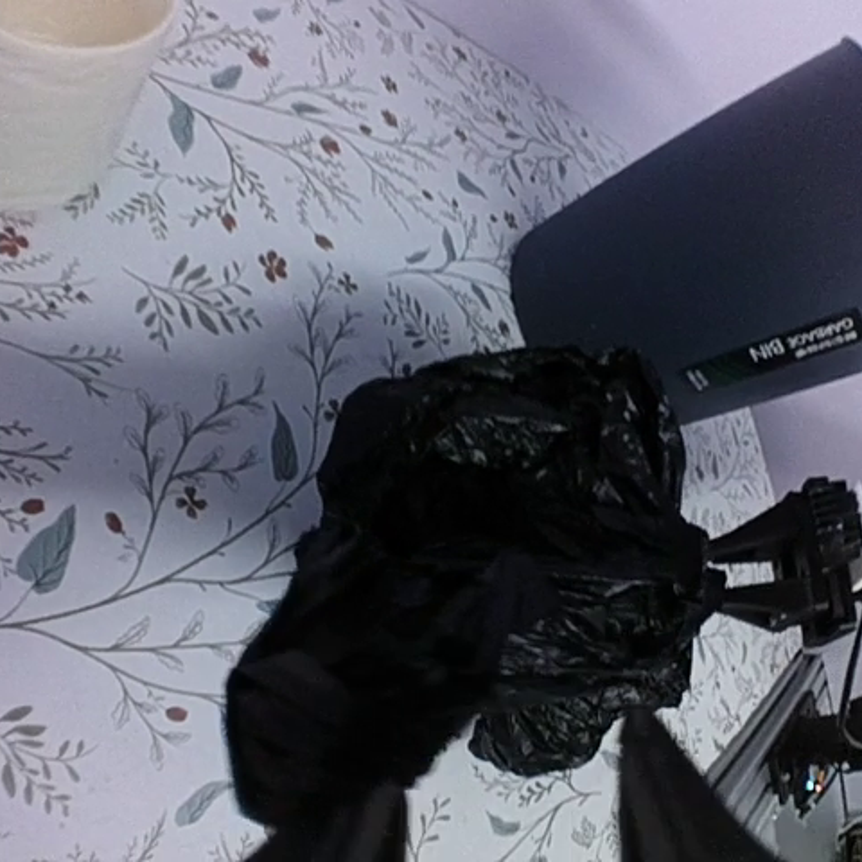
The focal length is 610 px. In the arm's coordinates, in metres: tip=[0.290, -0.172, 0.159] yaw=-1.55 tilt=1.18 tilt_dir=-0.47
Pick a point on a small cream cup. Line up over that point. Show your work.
Small cream cup: pixel (42, 76)
Where the gripper would land: (185, 704)
Gap right in the picture ≈ -0.130 m
Gap up in the picture ≈ 0.154 m
Picture right, in the arm's axes = (cos(yaw), sin(yaw)) = (cos(-1.55), sin(-1.55)) = (0.021, -1.000)
Picture up, in the arm's axes = (-sin(yaw), cos(yaw)) = (1.000, 0.021)
Move = gap right × picture right + gap up × picture up = -0.130 × (0.021, -1.000) + 0.154 × (1.000, 0.021) = (0.151, 0.133) m
New position = tip + move = (0.290, -0.172) + (0.151, 0.133) = (0.441, -0.039) m
Length of the move = √(0.151² + 0.133²) = 0.201 m
Already lined up (within 0.02 m)? 0.201 ≥ 0.02, so no
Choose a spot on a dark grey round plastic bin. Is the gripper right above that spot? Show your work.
Dark grey round plastic bin: pixel (776, 255)
Where the gripper would land: (185, 704)
Gap right in the picture ≈ 0.187 m
Gap up in the picture ≈ 0.231 m
Picture right, in the arm's axes = (cos(yaw), sin(yaw)) = (cos(-1.55), sin(-1.55)) = (0.021, -1.000)
Picture up, in the arm's axes = (-sin(yaw), cos(yaw)) = (1.000, 0.021)
Move = gap right × picture right + gap up × picture up = 0.187 × (0.021, -1.000) + 0.231 × (1.000, 0.021) = (0.235, -0.182) m
New position = tip + move = (0.290, -0.172) + (0.235, -0.182) = (0.525, -0.354) m
Length of the move = √(0.235² + (-0.182)²) = 0.297 m
Lined up (within 0.02 m)? 0.297 ≥ 0.02, so no
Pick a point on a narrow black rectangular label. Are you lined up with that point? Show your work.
Narrow black rectangular label: pixel (832, 333)
Where the gripper would land: (185, 704)
Gap right in the picture ≈ 0.232 m
Gap up in the picture ≈ 0.199 m
Picture right, in the arm's axes = (cos(yaw), sin(yaw)) = (cos(-1.55), sin(-1.55)) = (0.021, -1.000)
Picture up, in the arm's axes = (-sin(yaw), cos(yaw)) = (1.000, 0.021)
Move = gap right × picture right + gap up × picture up = 0.232 × (0.021, -1.000) + 0.199 × (1.000, 0.021) = (0.204, -0.228) m
New position = tip + move = (0.290, -0.172) + (0.204, -0.228) = (0.494, -0.400) m
Length of the move = √(0.204² + (-0.228)²) = 0.306 m
Lined up (within 0.02 m)? 0.306 ≥ 0.02, so no
